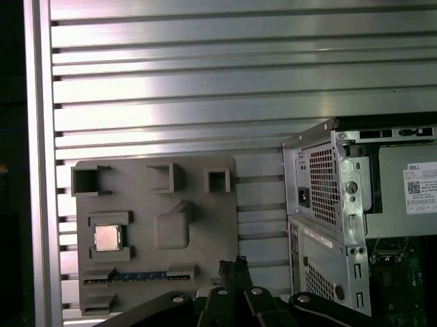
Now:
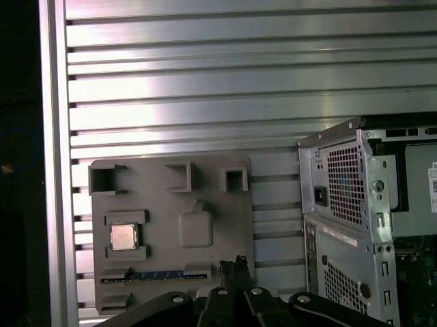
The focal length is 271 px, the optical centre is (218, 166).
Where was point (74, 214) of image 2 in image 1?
[58, 215]
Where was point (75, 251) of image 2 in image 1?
[60, 252]
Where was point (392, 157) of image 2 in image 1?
[366, 158]
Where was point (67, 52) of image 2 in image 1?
[52, 52]
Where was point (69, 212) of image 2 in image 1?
[54, 213]
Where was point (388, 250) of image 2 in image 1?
[360, 252]
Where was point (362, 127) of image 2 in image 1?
[335, 128]
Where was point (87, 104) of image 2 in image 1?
[72, 105]
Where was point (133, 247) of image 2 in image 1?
[117, 248]
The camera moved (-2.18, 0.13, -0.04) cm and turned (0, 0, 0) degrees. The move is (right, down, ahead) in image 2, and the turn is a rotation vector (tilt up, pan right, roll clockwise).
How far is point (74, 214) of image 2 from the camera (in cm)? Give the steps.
Match in image 1: (58, 215)
Lens distortion: small
With the camera's turn undone = (58, 215) rotated by (0, 0, 0) degrees = (58, 215)
Shift in x = 58 - 74 = -16 px
Pixels from centre = 58 - 218 = -160 px
Depth = (focal length * move right - pixels from centre * move ahead) / shift = (271 * (-2.18) - (-160) * (-0.04)) / (-16) = (-590.78 - 6.4) / (-16) = -597.18 / (-16) = 37.3 cm
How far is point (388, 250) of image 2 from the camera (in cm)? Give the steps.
Match in image 1: (360, 252)
Lens distortion: small
With the camera's turn undone = (360, 252) rotated by (0, 0, 0) degrees = (360, 252)
Shift in x = 360 - 388 = -28 px
Pixels from centre = 360 - 218 = 142 px
Depth = (focal length * move right - pixels from centre * move ahead) / shift = (271 * (-2.18) - 142 * (-0.04)) / (-28) = (-590.78 - (-5.68)) / (-28) = -585.1 / (-28) = 20.9 cm
